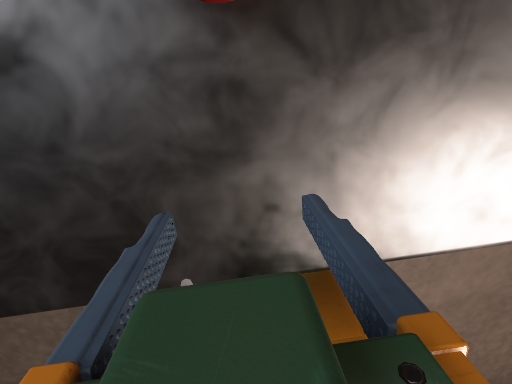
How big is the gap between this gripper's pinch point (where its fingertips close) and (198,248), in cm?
12.4

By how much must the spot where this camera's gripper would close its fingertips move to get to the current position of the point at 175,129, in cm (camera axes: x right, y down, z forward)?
(-5.8, -6.9, 6.0)

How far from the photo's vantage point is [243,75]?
21.6 cm

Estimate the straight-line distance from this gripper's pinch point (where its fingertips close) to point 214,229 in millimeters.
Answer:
106

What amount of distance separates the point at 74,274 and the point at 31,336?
5.434 feet

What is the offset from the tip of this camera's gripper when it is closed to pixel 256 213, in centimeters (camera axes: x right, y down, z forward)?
(1.1, 0.7, 9.7)

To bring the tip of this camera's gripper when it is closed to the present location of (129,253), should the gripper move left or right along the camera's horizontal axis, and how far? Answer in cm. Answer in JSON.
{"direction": "left", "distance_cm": 4.7}

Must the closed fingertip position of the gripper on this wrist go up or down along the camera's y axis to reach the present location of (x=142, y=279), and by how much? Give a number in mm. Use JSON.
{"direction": "down", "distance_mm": 21}

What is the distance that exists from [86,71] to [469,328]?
7.632 feet

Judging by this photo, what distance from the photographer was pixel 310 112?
23.2 cm

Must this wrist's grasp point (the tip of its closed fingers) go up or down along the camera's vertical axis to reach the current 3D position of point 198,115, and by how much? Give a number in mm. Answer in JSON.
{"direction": "up", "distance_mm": 80}

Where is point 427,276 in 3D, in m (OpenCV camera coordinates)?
(0.972, 0.479, 1.495)

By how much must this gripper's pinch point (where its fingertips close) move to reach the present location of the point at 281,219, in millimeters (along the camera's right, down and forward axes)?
(37, 13, 102)

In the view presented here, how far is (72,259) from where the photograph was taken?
0.869 feet

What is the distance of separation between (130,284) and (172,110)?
0.160m

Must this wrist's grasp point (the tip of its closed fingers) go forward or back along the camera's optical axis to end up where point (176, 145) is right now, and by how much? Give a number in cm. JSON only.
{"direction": "forward", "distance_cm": 6.5}

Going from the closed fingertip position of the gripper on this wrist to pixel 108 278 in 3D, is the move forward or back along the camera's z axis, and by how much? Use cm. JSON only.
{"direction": "back", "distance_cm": 6.2}

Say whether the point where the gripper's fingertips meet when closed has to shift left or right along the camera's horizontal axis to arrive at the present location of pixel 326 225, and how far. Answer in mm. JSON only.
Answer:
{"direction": "right", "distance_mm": 45}

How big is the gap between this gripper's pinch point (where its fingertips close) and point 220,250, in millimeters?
121

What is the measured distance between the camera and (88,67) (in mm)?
204
